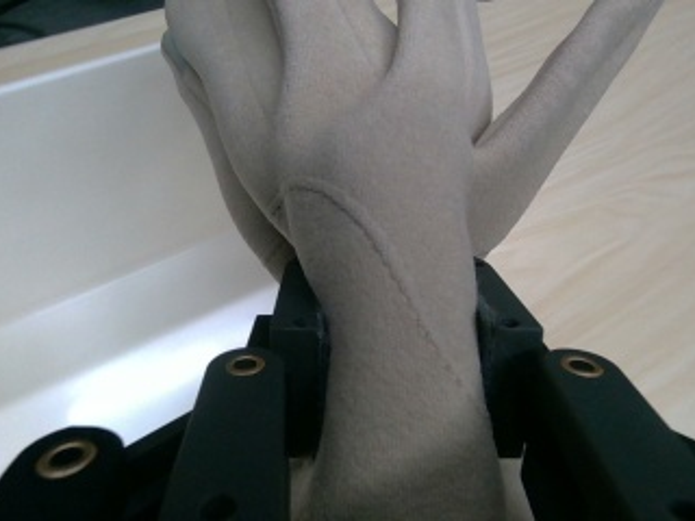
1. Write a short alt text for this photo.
A robot gripper holds a beige fabric glove above a white tray on a pale wooden surface.
2. Which one is more in the foreground, the point at 318,404 or the point at 5,357? Tell me briefly.
Going with the point at 318,404.
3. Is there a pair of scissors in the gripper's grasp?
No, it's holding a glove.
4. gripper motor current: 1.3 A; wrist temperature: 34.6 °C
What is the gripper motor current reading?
The gripper motor current is 1.3 A.
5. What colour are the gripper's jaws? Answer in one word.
Black
6. Which is nearer to us in this shot, the point at 118,278 or the point at 313,411? Answer in a sentence.
It looks like the point at 313,411 is nearer.
